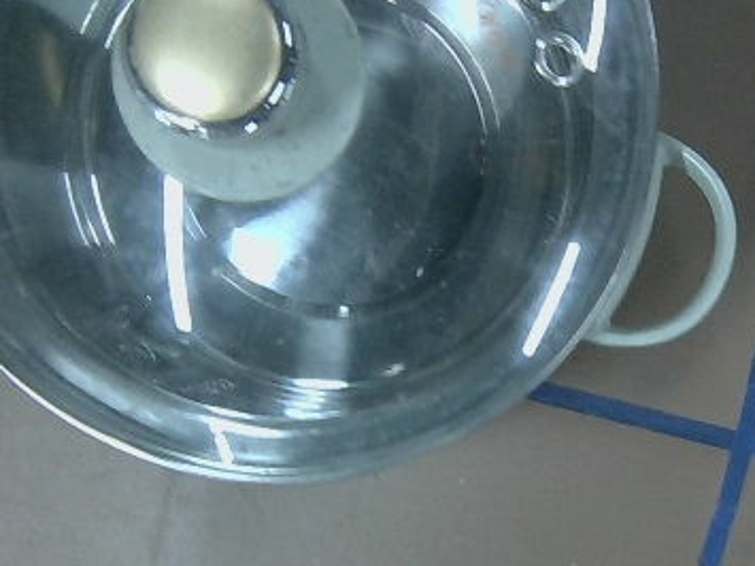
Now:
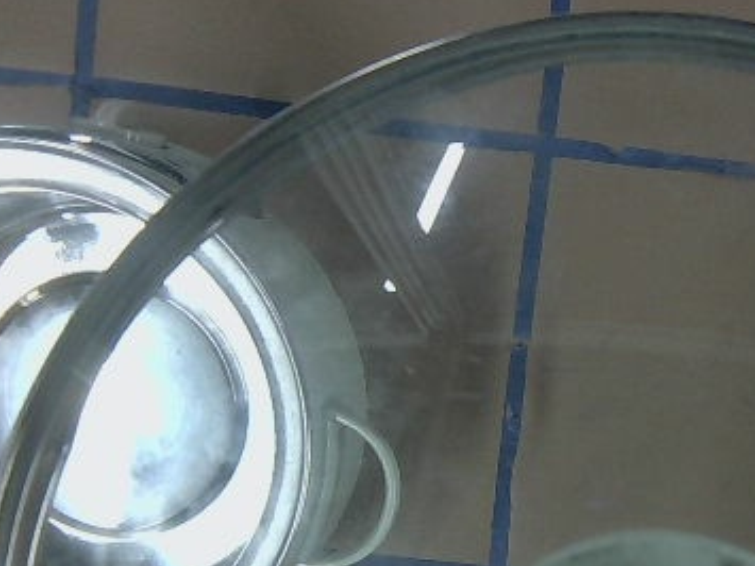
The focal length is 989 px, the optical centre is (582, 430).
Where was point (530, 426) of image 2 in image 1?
out of view
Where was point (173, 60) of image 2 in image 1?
out of view
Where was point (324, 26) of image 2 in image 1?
out of view
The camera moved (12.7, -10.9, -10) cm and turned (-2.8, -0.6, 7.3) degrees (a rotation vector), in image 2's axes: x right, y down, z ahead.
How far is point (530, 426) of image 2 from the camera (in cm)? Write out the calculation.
In image 1: out of view, so can't triangulate
Estimated depth ≈ 54.3 cm
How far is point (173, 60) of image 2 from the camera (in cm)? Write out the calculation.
In image 1: out of view, so can't triangulate
Estimated depth ≈ 51.1 cm
